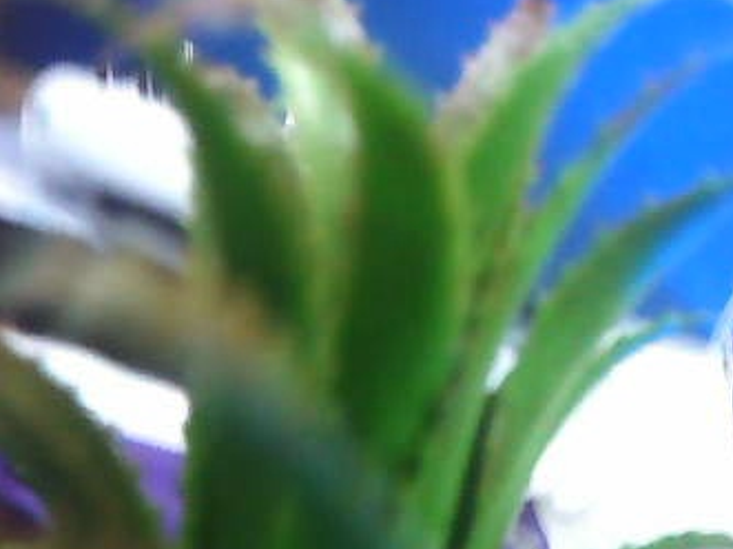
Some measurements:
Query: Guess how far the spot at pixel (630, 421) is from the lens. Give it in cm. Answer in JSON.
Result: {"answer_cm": 49.3}
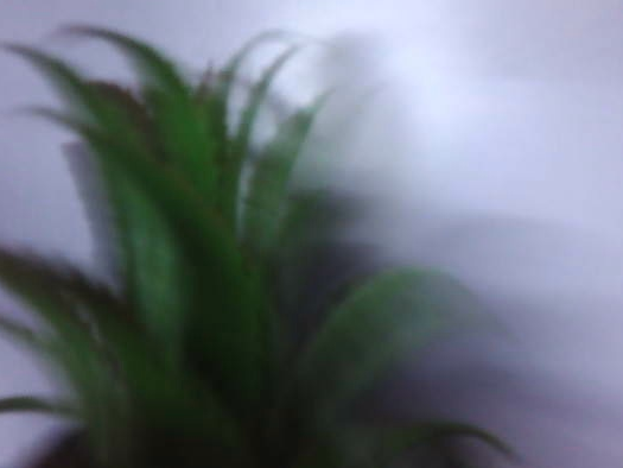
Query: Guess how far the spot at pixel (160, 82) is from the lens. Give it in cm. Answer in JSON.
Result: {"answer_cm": 12.2}
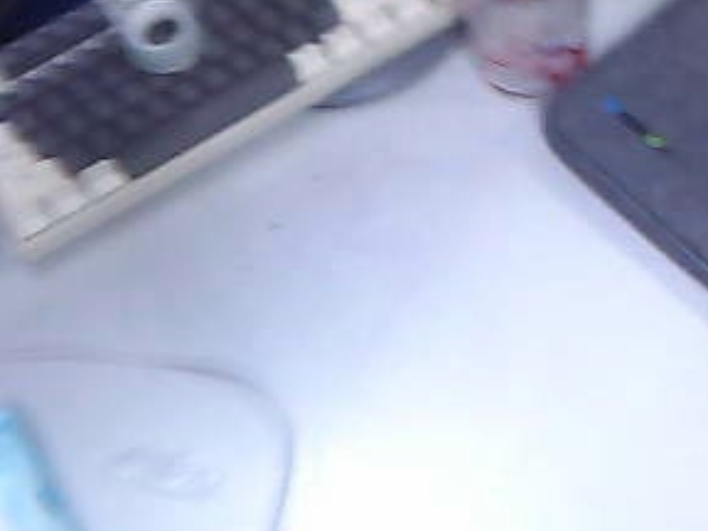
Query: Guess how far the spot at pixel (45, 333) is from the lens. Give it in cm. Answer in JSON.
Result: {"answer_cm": 66.7}
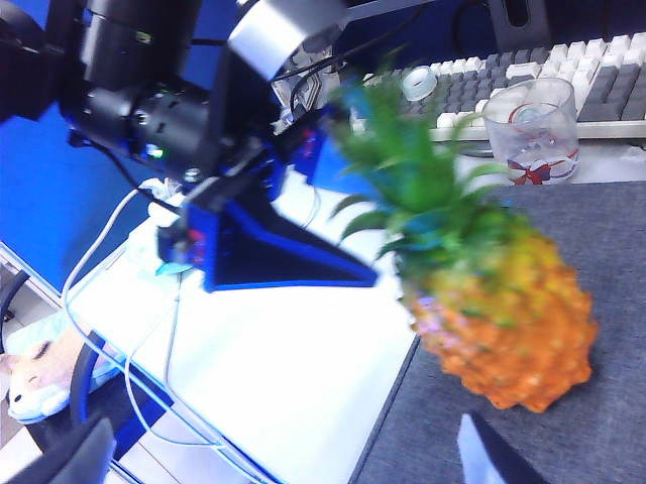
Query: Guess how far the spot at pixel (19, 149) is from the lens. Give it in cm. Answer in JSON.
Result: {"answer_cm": 66.6}
